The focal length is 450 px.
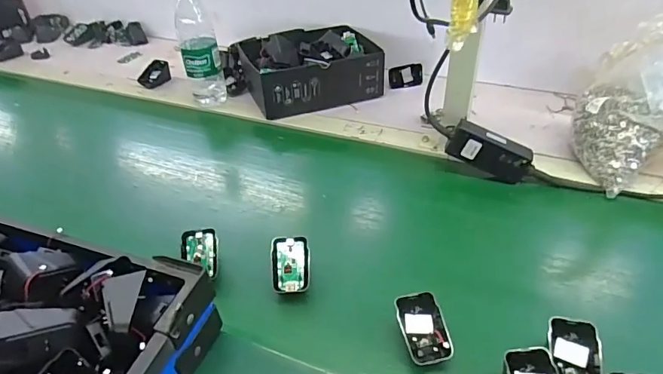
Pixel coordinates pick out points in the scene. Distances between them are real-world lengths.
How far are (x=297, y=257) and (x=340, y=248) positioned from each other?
0.269ft

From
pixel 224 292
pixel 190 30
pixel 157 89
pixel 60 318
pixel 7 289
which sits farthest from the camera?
pixel 157 89

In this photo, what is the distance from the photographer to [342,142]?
0.770 metres

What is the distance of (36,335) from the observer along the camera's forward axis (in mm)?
379

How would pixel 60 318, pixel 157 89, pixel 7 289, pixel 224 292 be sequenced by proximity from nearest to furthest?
pixel 60 318 < pixel 7 289 < pixel 224 292 < pixel 157 89

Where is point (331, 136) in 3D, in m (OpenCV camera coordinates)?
(-0.001, -0.089, 0.787)

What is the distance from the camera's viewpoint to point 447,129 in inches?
26.30

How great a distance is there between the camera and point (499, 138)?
2.121 ft

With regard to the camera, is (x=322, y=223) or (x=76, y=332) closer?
(x=76, y=332)

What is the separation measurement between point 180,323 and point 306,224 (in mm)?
256

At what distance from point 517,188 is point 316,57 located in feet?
1.411

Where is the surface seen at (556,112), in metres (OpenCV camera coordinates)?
(0.407, -0.134, 0.815)

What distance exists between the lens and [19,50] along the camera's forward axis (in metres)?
1.152

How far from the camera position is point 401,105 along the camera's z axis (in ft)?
2.790

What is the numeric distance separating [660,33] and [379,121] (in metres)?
0.453

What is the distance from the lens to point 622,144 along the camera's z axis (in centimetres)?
62.8

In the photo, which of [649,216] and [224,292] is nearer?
[224,292]

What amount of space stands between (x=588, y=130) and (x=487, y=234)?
207 millimetres

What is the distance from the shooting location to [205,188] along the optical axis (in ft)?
2.246

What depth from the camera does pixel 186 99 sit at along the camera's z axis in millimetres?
924

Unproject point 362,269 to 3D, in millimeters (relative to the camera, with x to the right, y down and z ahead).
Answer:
(39, 105, 575)

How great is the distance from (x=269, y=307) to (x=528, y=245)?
0.404m
